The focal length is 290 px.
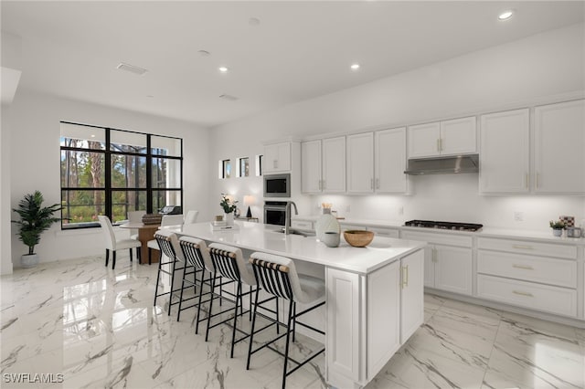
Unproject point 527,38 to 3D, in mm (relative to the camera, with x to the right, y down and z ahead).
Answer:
(2818, -1866, 3498)

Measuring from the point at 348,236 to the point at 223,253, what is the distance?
3.45 ft

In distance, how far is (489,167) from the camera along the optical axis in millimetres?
3516

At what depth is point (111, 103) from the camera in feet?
20.0

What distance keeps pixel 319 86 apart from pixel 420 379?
14.5ft

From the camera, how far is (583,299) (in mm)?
2840

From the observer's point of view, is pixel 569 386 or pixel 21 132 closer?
pixel 569 386

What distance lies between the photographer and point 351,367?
1.93 meters

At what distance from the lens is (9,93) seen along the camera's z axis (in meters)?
4.24

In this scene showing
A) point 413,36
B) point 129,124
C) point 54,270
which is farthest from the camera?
point 129,124

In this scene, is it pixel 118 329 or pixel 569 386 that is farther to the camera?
pixel 118 329

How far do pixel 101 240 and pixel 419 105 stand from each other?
22.2ft

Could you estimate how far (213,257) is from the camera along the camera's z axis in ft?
8.37

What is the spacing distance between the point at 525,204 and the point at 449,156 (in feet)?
3.39

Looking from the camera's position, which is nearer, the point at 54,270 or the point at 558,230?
the point at 558,230

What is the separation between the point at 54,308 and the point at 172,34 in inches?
138

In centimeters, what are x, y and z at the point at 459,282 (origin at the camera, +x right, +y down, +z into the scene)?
(203, 107, 355)

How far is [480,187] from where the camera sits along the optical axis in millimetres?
3609

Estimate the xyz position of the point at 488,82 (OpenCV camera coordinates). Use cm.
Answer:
(254, -145, 378)

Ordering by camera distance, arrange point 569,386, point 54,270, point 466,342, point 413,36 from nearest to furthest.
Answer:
point 569,386 < point 466,342 < point 413,36 < point 54,270

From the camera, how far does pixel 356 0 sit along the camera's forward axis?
2826mm

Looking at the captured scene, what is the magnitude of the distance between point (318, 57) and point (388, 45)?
0.91m

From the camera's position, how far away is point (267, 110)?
6.62 metres
